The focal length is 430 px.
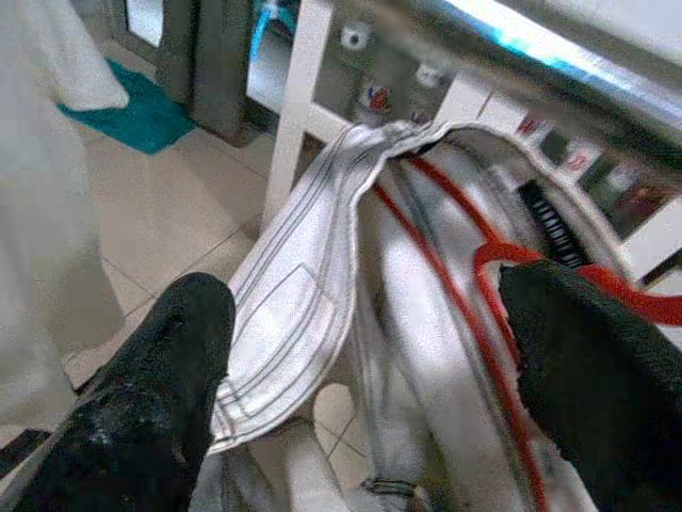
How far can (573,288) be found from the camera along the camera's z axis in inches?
3.16

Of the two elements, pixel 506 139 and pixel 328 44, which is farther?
pixel 328 44

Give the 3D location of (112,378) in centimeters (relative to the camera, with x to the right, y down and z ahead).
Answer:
(-3.4, 1.9, 6.3)

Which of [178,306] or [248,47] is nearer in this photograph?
[178,306]

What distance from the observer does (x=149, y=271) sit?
0.93m

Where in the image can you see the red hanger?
(497, 253)

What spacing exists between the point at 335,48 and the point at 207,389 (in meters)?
0.80

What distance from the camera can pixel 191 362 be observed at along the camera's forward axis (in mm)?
71

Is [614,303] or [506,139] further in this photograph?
[506,139]

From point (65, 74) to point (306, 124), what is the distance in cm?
46.5

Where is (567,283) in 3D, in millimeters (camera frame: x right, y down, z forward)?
(43, 6, 83)

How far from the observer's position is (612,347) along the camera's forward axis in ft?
0.22

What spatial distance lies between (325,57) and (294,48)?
2.29 inches

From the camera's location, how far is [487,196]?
0.637 feet

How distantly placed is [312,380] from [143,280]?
0.84 metres

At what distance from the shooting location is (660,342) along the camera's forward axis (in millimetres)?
65

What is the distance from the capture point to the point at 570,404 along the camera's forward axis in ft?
0.26

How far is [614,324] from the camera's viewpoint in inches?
2.71
